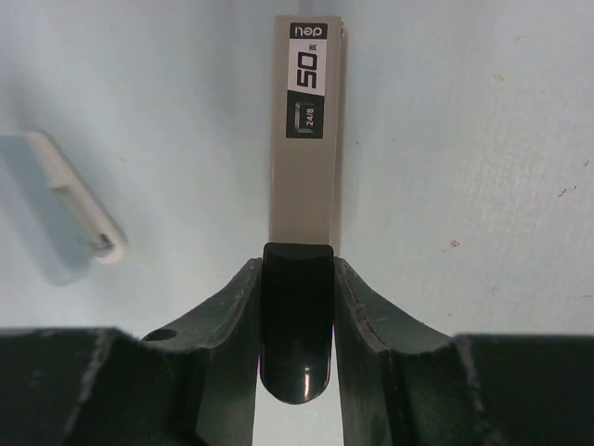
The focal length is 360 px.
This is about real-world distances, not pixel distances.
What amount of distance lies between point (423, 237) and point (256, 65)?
0.134 m

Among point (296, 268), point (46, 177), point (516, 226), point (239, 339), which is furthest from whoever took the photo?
point (46, 177)

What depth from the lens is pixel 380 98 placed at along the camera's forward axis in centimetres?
18.8

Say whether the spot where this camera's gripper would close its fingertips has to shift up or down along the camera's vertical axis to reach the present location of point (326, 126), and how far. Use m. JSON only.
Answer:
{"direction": "up", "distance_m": 0.054}

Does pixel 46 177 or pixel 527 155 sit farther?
pixel 46 177

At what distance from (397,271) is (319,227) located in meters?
0.100

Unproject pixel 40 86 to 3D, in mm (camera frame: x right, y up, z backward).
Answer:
(-177, 94, -244)

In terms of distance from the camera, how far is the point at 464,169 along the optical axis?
0.618 ft

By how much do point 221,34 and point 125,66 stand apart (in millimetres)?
68

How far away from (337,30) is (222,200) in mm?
130

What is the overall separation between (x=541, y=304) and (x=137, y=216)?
0.261 meters

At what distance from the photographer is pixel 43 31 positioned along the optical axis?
9.04 inches

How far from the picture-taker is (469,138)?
183mm

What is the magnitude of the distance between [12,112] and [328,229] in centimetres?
26.3

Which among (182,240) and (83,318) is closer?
(182,240)

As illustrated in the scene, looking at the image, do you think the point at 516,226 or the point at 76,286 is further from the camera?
the point at 76,286

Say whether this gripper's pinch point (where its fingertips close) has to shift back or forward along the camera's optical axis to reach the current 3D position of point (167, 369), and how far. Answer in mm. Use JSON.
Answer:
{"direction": "back", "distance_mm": 105}

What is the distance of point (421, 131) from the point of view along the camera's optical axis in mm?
188

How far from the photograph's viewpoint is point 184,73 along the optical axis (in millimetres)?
213

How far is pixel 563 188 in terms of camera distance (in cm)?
17.8

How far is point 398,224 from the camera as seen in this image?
20.7cm

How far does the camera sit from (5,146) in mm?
226

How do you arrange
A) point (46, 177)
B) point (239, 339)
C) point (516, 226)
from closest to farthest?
point (239, 339) < point (516, 226) < point (46, 177)

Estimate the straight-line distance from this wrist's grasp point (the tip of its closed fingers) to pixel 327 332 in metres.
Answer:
0.029

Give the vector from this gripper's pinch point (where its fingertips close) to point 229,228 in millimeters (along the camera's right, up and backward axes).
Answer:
(-46, 15, -90)

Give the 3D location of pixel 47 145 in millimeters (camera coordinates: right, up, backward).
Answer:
(-177, 56, -250)

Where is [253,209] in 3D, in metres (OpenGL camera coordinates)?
(-0.030, 0.010, -0.230)
